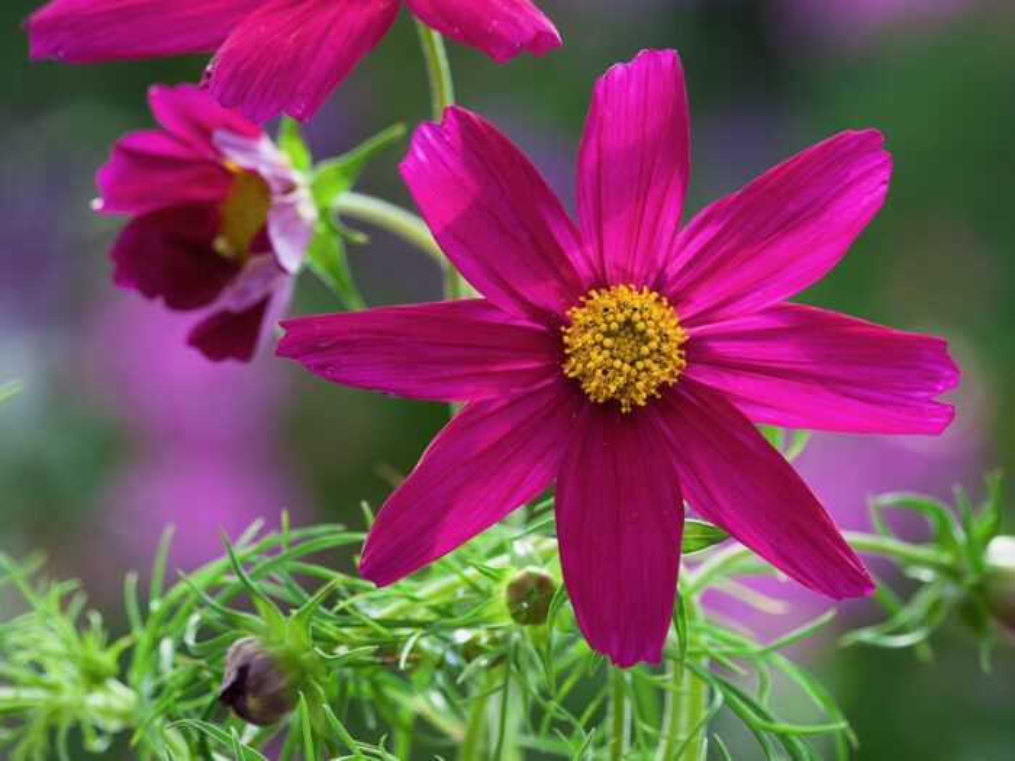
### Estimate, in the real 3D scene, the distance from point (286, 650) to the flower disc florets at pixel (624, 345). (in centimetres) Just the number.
5.2

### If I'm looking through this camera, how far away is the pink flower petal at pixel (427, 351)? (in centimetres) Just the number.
25.6

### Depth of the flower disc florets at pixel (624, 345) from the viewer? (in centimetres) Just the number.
26.5

